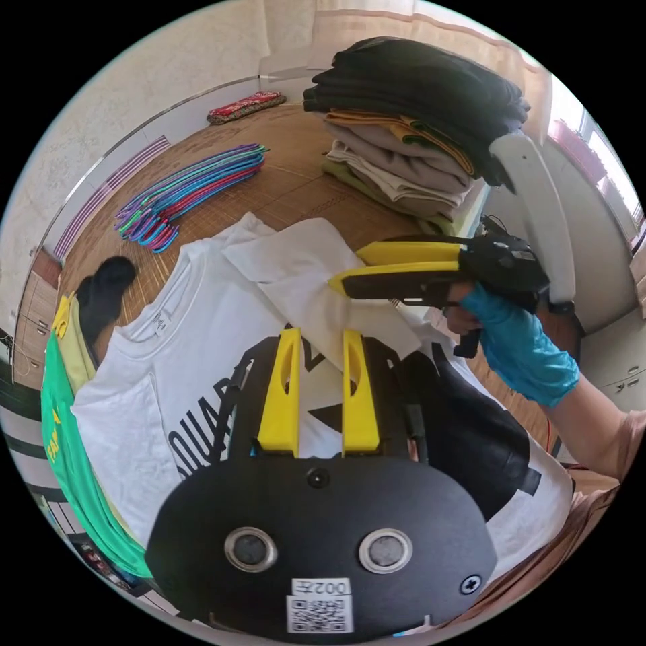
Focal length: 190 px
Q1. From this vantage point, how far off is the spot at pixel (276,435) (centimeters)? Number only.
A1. 6.3

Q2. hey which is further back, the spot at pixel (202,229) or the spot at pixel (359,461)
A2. spot at pixel (202,229)

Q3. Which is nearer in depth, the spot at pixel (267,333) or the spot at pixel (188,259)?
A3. spot at pixel (267,333)

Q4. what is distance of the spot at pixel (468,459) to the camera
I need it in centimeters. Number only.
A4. 18.9

